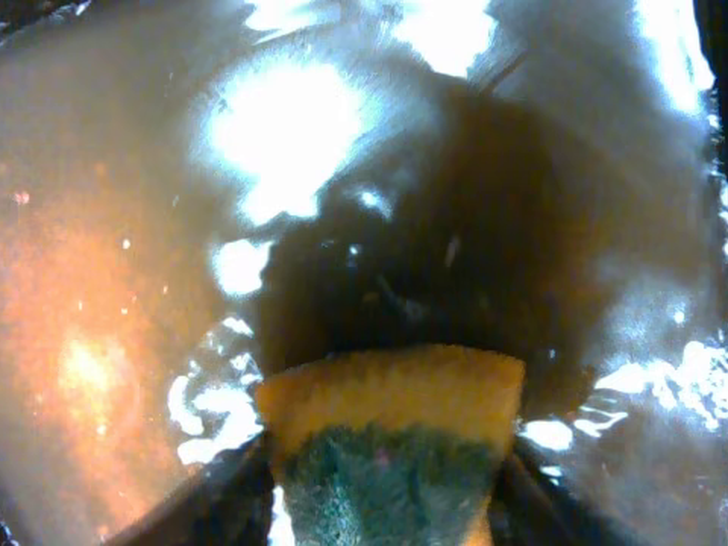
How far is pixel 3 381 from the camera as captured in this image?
114mm

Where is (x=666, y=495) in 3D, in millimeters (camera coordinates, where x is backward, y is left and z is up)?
(-102, -64, -47)

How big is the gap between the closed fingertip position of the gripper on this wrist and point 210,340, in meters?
0.04

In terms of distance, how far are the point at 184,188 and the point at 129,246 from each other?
0.68 inches

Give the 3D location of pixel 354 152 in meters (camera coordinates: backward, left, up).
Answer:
(-0.089, 0.002, 0.022)

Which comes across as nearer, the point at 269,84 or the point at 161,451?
the point at 269,84

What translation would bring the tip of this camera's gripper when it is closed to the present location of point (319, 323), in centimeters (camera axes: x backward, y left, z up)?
(-0.5, 1.2, 2.4)

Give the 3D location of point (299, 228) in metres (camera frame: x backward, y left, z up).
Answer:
(-0.095, 0.012, 0.009)

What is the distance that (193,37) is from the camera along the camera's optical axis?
0.286ft

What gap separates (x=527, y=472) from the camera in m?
0.07

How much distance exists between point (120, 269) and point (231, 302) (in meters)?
0.02

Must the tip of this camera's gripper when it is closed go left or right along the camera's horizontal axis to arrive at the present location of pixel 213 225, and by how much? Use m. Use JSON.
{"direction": "left", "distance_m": 0.032}

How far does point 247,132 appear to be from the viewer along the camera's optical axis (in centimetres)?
9.1

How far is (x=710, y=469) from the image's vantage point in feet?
0.32

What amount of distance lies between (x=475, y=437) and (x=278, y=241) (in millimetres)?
51

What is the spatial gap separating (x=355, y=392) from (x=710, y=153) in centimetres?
7.3

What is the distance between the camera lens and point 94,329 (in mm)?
107

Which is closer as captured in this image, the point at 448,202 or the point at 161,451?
the point at 448,202

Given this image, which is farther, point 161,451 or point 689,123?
point 161,451

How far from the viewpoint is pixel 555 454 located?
0.337ft

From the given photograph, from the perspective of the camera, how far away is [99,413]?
11.3 centimetres

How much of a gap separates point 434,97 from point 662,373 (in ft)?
0.23

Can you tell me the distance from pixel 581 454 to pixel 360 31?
3.69 inches

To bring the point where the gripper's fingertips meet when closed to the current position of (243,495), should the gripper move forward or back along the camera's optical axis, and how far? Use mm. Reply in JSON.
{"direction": "back", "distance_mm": 22}

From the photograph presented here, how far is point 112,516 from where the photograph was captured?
0.12 metres
